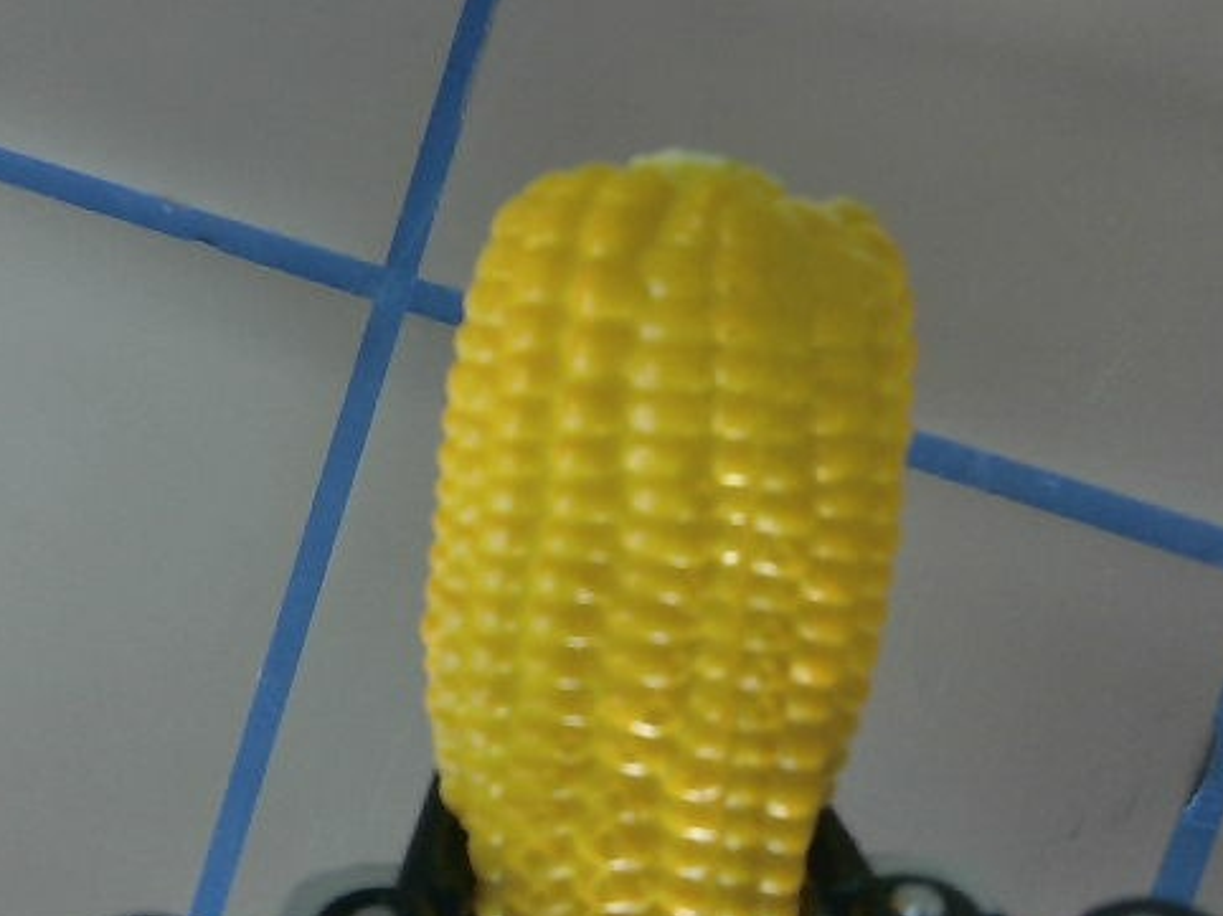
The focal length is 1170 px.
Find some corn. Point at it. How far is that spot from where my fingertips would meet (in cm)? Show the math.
Where the fingertips would meet: pixel (610, 808), depth: about 16.0 cm
Corn: pixel (678, 432), depth: about 11.1 cm
Ahead = object depth - fingertip depth = 11.1 - 16.0 = -4.9 cm
Right of the fingertips: about 0.3 cm
Down from the fingertips: about -5.4 cm
Total distance = sqrt(ahead^2 + right^2 + down^2) = sqrt((-4.9)^2 + 0.3^2 + (-5.4)^2) = 7.3 cm
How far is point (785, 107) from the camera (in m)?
0.309
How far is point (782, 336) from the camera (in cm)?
11.1
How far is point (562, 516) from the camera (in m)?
0.114
